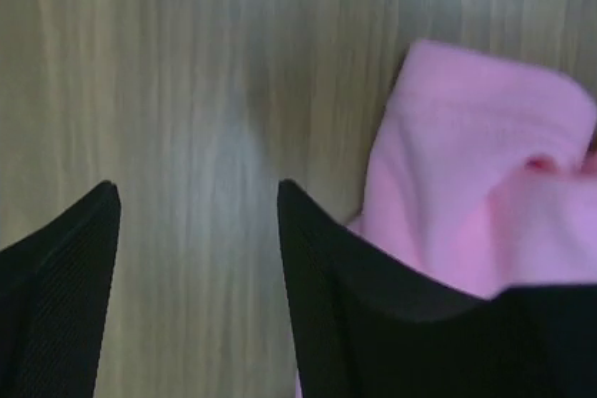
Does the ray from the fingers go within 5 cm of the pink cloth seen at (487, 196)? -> Nope.
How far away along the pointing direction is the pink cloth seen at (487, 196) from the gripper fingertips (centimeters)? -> For the fingertips to be even with the pink cloth seen at (487, 196), the arm must advance 1.4 cm.
